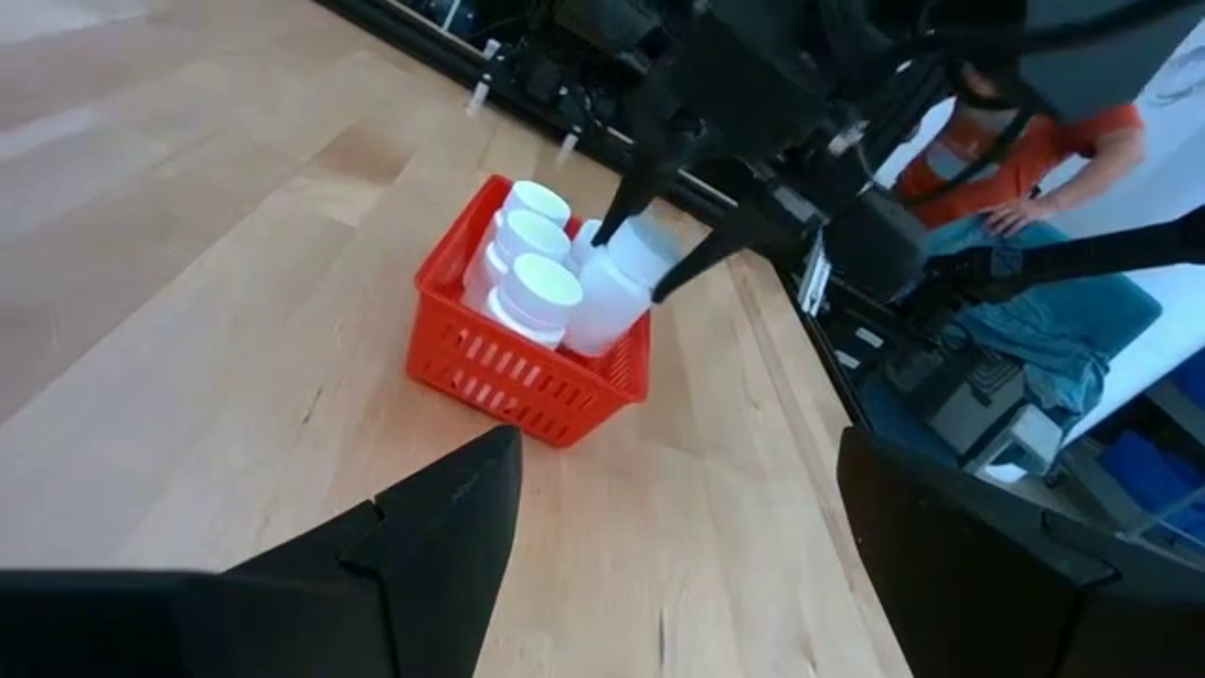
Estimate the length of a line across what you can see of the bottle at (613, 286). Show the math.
Real size ≈ 4.0 cm
Endpoints: (583, 265), (646, 310)
Size in the image = √((646 − 583)² + (310 − 265)²) = 77 px
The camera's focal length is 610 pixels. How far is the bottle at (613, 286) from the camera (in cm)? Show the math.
Depth = focal length × real size ÷ size in the image = 610 × 4.0 ÷ 77 = 31.7 cm
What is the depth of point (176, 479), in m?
0.203
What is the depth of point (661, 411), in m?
0.396
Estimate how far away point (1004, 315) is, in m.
1.632
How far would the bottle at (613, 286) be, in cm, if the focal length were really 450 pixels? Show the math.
Depth = focal length × real size ÷ size in the image = 450 × 4.0 ÷ 77 = 23.4 cm
